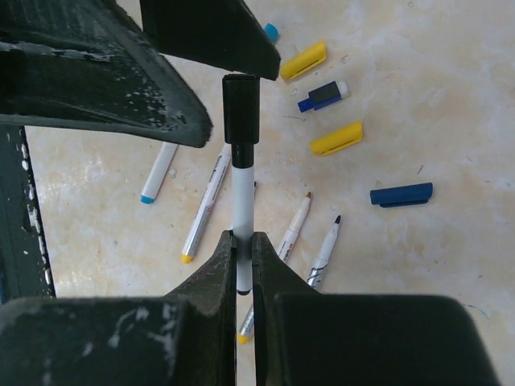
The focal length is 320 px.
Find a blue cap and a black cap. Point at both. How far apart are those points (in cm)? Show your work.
Blue cap: at (401, 194), depth ≈ 22.4 cm
Black cap: at (241, 108), depth ≈ 11.1 cm
Offset across the image ≈ 11.3 cm
Depth offset = 22.4 - 11.1 = 11.3 cm
Total distance = √(offset across the image² + depth offset²) = √(11.3² + 11.3²) = 16.0 cm
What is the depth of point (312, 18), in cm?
26.3
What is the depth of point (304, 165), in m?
0.26
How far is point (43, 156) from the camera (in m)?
0.34
